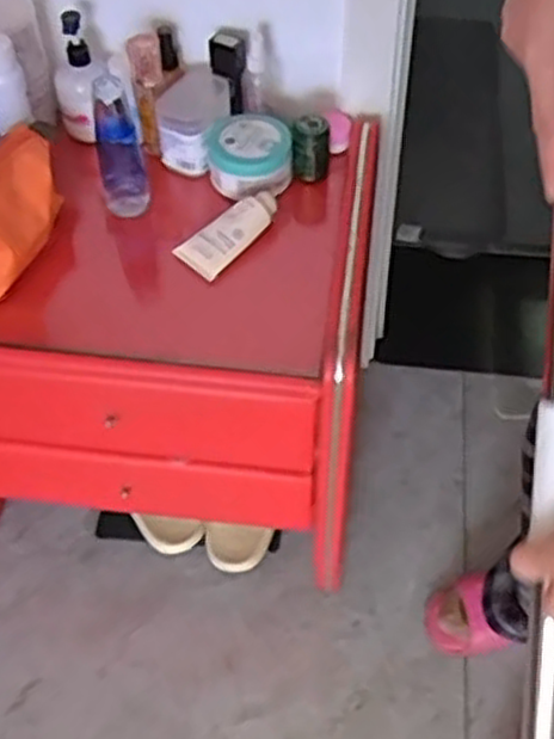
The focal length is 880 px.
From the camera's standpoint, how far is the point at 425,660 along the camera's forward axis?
112.2 cm

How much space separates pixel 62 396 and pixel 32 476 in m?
0.181

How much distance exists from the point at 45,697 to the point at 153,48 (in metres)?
0.799

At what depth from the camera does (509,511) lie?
122.4 cm

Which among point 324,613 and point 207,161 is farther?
point 324,613

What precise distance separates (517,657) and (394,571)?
0.191m

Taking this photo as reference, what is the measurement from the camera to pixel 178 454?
3.162ft

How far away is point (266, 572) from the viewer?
118.8 centimetres

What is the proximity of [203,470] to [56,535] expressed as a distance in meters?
0.369

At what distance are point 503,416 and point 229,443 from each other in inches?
21.69

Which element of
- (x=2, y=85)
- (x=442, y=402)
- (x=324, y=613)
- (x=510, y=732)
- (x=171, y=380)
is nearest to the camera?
(x=171, y=380)

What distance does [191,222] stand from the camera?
3.511ft

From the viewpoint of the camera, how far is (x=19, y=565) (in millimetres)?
1223

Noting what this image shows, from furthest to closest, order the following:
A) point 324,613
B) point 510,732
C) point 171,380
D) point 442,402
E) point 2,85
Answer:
point 442,402, point 324,613, point 510,732, point 2,85, point 171,380

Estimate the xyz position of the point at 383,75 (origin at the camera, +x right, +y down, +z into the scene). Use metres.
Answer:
(0.123, -0.339, 0.997)

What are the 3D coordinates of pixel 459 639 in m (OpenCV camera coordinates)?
(0.228, 0.336, 1.103)

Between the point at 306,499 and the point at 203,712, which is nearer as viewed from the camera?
the point at 306,499

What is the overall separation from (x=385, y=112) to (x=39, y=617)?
31.11 inches

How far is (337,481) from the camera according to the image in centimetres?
92.4

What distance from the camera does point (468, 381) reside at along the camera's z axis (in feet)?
4.515

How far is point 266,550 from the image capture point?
1.195 m

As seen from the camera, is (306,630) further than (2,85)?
Yes

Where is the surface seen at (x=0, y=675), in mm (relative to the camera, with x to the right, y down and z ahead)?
(-351, 388, 1139)
